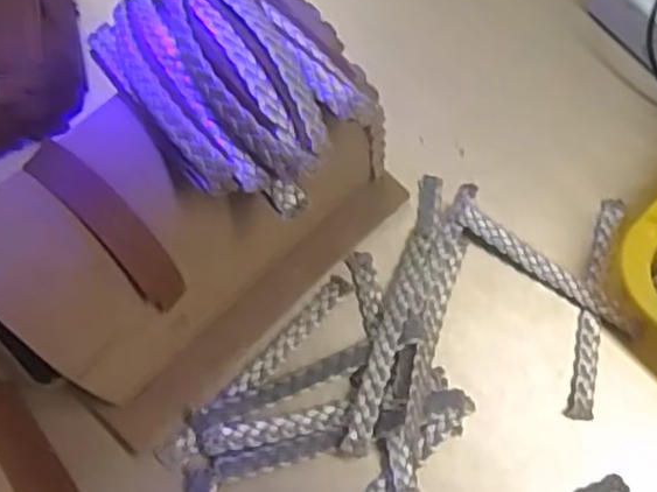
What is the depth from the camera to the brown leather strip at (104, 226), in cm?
35.5
